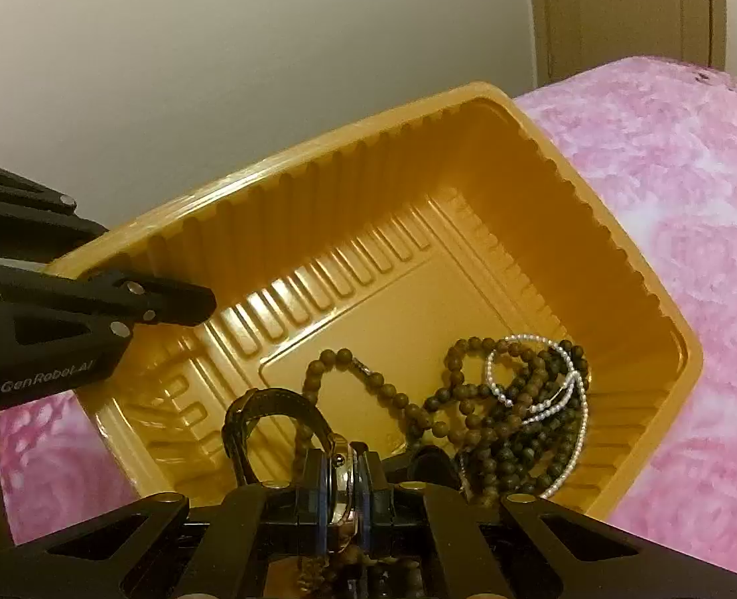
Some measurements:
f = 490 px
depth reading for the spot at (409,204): 28.2 cm
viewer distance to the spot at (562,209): 26.4 cm
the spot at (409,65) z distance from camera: 161.1 cm
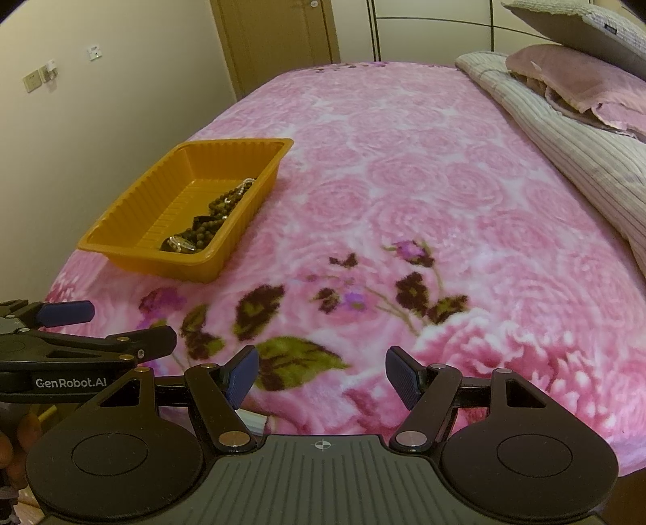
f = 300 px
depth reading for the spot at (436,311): 24.2 cm
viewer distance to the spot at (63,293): 32.3 cm
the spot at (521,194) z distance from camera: 35.8 cm
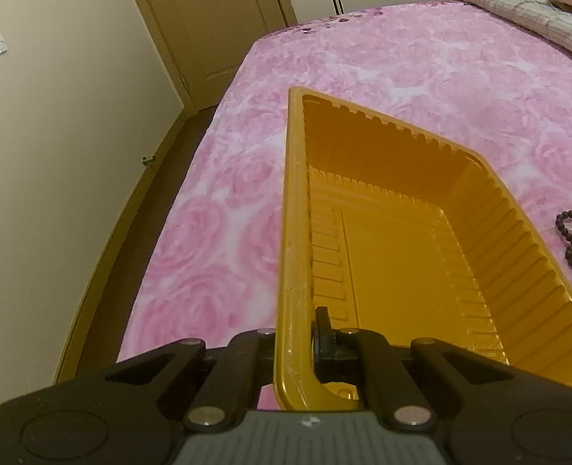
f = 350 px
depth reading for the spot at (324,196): 27.9 cm
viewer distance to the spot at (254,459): 4.9 cm
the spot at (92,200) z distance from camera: 133.6 cm
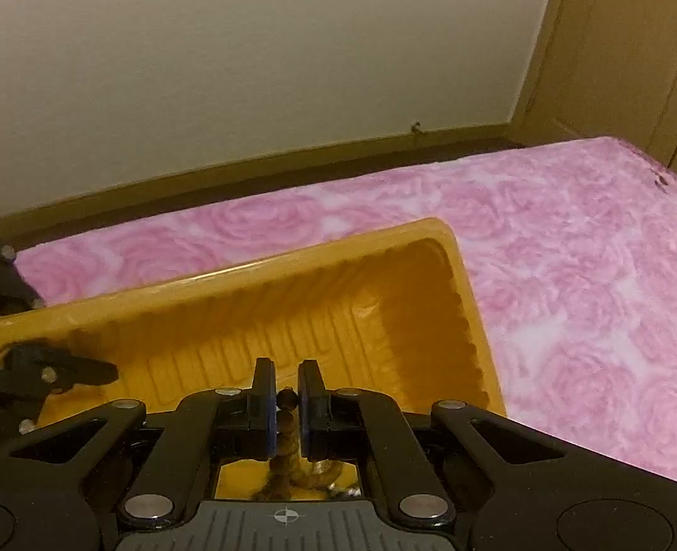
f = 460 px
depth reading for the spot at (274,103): 140.6 cm
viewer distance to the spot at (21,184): 107.7 cm
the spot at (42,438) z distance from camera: 6.7 cm
